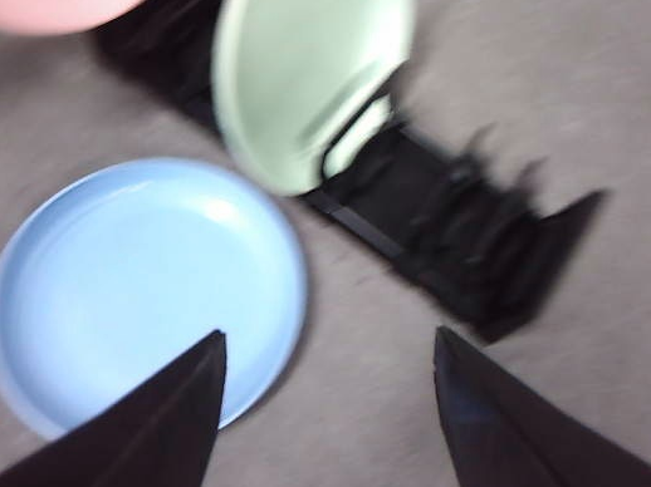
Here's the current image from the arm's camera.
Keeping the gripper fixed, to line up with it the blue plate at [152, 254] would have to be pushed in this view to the right.
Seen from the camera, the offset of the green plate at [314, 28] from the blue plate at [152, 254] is 5in right, 6in up and 0in back.
